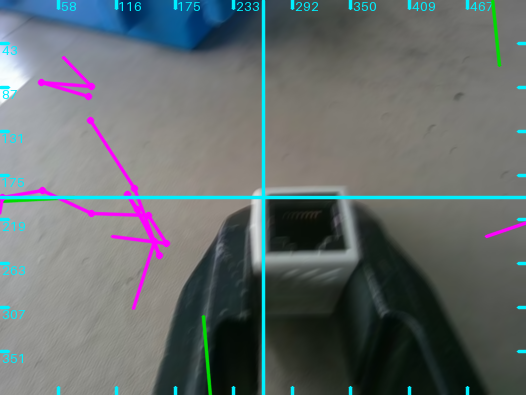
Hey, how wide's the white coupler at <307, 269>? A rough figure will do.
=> 2 cm.
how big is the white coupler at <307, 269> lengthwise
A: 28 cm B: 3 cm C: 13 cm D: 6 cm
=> B
